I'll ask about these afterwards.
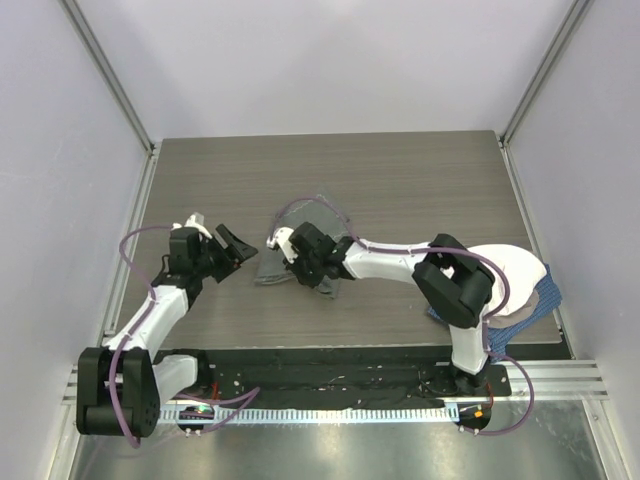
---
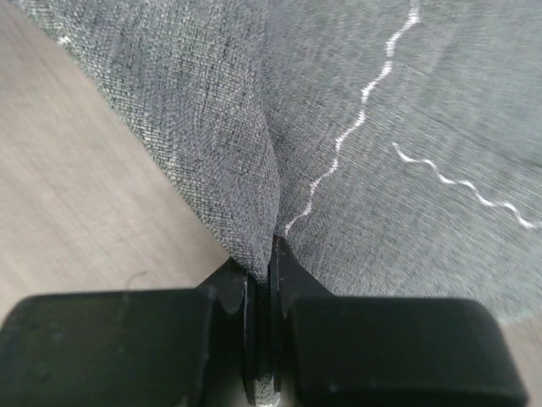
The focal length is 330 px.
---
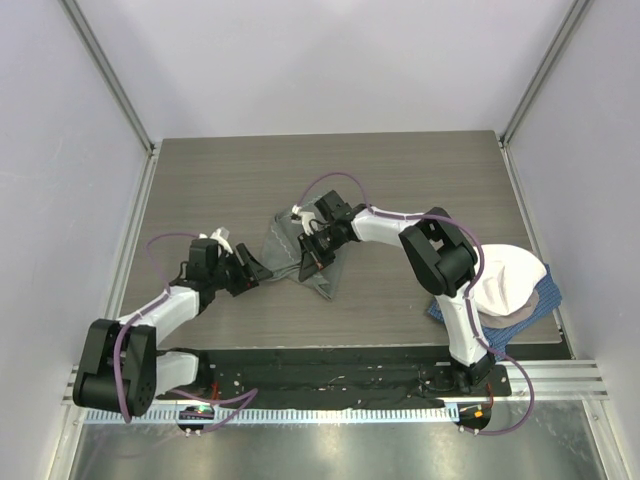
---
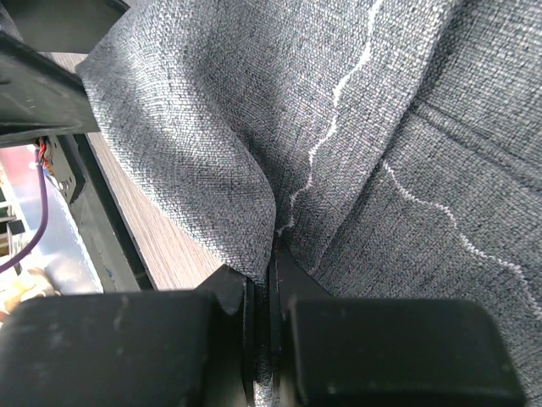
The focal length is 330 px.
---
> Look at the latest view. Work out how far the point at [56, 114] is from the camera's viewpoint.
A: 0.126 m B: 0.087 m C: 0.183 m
A
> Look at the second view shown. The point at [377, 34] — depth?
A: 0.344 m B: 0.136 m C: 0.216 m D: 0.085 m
B
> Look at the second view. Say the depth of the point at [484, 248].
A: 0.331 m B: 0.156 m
B
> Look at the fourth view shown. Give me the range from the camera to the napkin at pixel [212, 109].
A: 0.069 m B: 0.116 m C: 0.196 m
B
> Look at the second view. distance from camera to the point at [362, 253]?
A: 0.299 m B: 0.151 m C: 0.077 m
B
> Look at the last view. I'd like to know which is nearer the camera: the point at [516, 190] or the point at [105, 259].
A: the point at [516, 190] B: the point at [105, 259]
A
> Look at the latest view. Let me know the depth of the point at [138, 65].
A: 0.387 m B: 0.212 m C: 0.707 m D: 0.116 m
D
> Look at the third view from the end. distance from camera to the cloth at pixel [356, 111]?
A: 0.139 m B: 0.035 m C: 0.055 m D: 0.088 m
A
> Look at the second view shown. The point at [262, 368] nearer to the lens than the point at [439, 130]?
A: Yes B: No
A
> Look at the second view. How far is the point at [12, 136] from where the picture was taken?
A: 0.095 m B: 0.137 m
B
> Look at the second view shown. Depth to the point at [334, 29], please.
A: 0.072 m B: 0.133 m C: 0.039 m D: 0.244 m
B
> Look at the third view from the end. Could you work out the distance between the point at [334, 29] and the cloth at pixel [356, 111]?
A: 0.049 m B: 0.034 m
B
